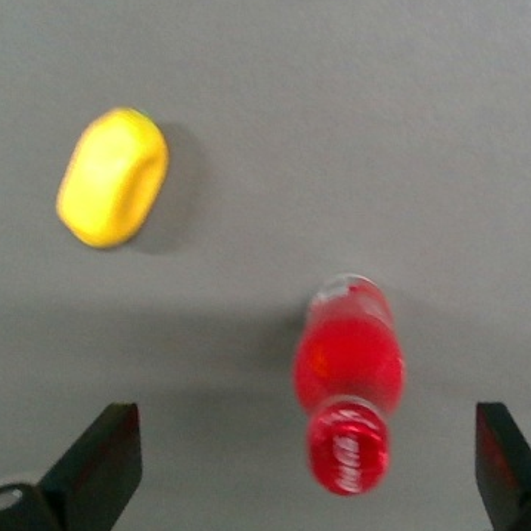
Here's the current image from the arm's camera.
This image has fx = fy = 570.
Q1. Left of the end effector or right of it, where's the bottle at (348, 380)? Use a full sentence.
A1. The side of the gripper that the bottle at (348, 380) is on is the right.

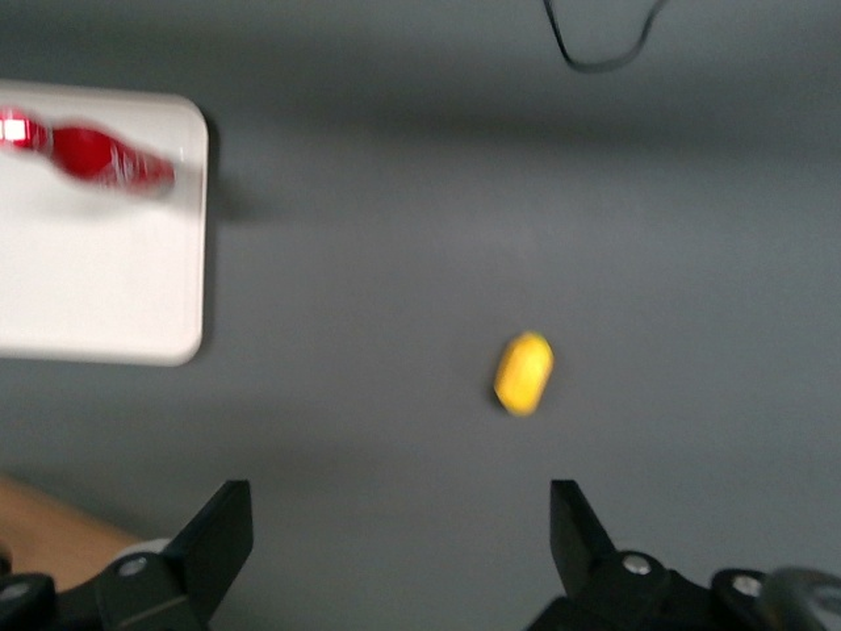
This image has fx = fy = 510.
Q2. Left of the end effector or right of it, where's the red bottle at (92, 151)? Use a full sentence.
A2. The side of the gripper that the red bottle at (92, 151) is on is the left.

